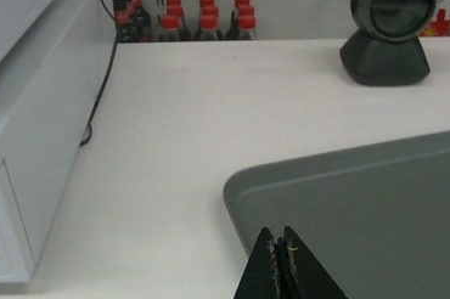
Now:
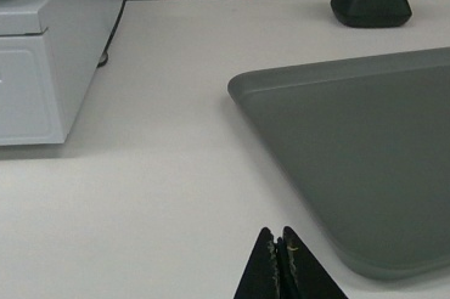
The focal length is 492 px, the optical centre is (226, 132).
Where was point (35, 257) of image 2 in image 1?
out of view
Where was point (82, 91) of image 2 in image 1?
[55, 198]
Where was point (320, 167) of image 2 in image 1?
out of view
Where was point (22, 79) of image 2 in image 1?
out of view
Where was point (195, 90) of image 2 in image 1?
[187, 182]
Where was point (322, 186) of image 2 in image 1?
out of view
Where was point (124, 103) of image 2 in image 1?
[106, 203]
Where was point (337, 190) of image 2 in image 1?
out of view
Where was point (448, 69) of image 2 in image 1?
out of view
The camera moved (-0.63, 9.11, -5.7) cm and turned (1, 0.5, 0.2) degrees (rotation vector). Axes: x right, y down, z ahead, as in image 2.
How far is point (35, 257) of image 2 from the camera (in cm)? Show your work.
In image 1: out of view, so can't triangulate
Estimated depth ≈ 27.9 cm
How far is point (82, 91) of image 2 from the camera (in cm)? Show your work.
In image 1: (55, 198)
Lens distortion: small
Corrected for the turn = (55, 198) rotated by (-1, -0.5, -0.2) degrees = (50, 208)
Parallax in y = 208 - 91 = 117 px
Pixels from centre = 208 - 132 = 76 px
Depth = (focal length * move down - pixels from centre * move ahead) / parallax = (492 * 9.11 - 76 * (-5.7)) / 117 = (4482.12 - (-433.2)) / 117 = 4915.32 / 117 = 42.0 cm
